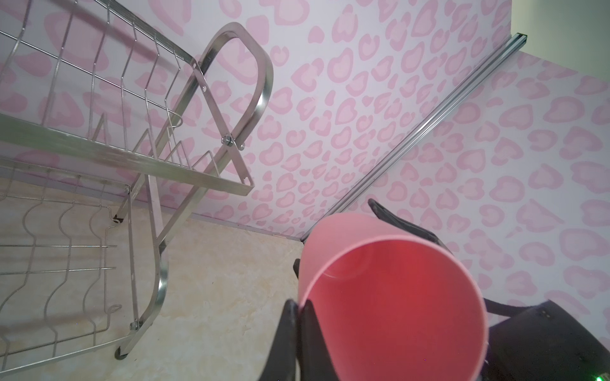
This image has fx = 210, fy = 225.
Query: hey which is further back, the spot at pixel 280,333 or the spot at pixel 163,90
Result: The spot at pixel 163,90.
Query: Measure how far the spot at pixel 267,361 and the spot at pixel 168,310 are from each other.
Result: 42.1 cm.
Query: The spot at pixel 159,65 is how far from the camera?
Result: 36.8 cm.
